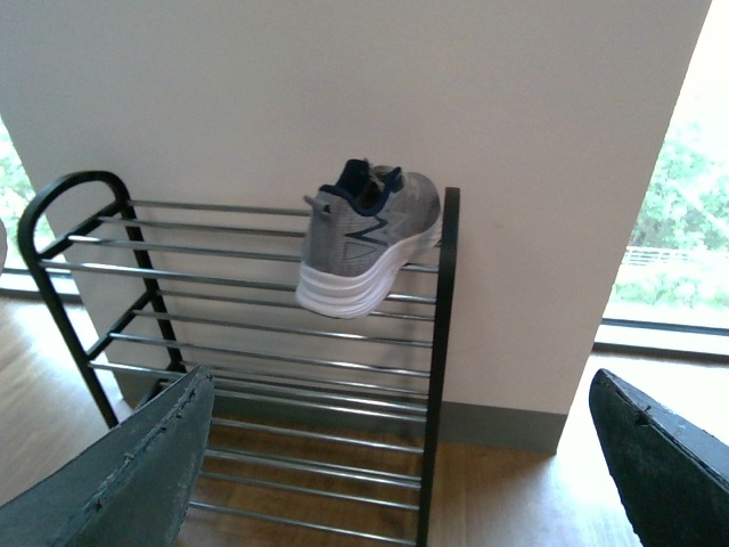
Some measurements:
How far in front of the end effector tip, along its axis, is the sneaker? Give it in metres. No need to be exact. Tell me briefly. The sneaker: 0.28 m.
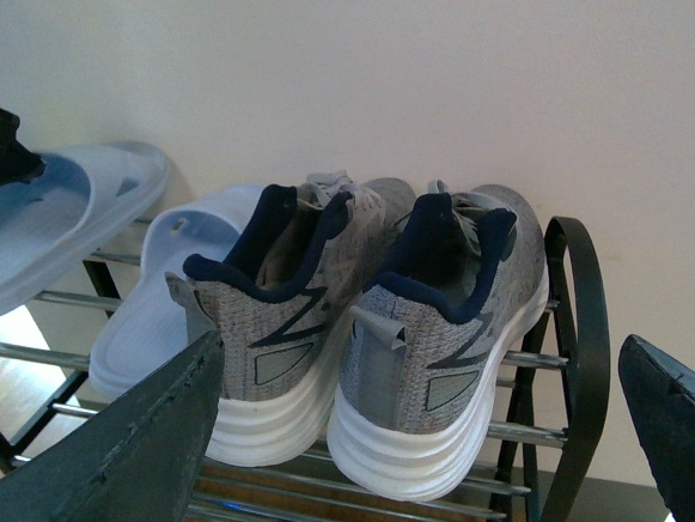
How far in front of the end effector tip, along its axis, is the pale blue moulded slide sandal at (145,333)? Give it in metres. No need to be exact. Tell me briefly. The pale blue moulded slide sandal at (145,333): 0.15 m.
